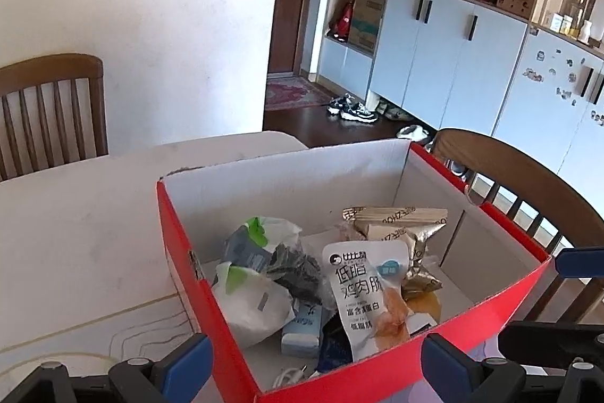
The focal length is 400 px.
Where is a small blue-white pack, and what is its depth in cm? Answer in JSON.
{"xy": [303, 334], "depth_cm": 30.7}
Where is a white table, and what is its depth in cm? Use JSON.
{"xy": [30, 262], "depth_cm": 35.5}
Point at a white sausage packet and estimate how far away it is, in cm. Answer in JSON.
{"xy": [365, 299], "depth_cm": 30.3}
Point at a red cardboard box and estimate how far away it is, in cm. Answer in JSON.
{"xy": [481, 315], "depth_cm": 28.0}
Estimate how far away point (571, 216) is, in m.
0.60
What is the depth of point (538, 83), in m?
1.57
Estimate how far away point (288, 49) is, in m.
2.98
